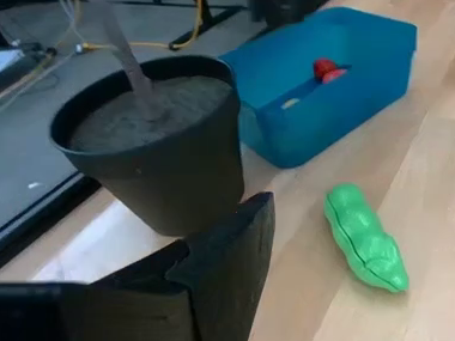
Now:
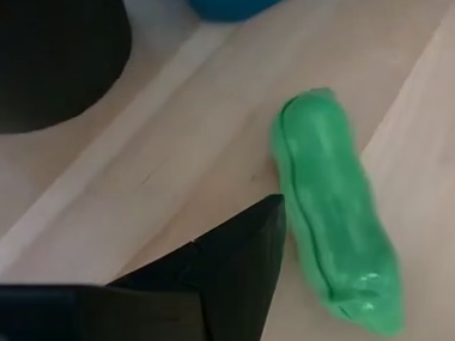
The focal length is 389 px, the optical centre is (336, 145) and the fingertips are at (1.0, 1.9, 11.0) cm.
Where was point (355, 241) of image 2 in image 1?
[372, 239]
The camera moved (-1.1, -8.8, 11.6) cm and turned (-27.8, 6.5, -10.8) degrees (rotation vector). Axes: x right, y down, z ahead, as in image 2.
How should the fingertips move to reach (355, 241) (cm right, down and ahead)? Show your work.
Same point in image 1: (372, 239)
Lens distortion: small
With the camera's turn undone = (372, 239) rotated by (27.8, -6.5, 10.8) degrees = (327, 48)
Parallax in y = 48 - 241 = -193 px
Pixels from centre = 48 - 145 = -97 px
Depth = (focal length * move down - pixels from centre * move ahead) / parallax = (389 * (-8.8) - (-97) * 11.6) / (-193) = (-3423.2 - (-1125.2)) / (-193) = -2298 / (-193) = 11.9 cm
Right of the camera = (x - centre x) * depth / focal length = (355 - 336) * 11.9 / 389 = 0.6 cm
Down from the camera = (y - centre y) * depth / focal length = (241 - 145) * 11.9 / 389 = 2.9 cm
From the fingertips = (right, down, depth) - fingertips = (0.6, 2.9, 11.9) - (1.0, 1.9, 11.0) = (-0.4, 1.0, 0.9) cm
Would the fingertips close on that exact spot? maybe
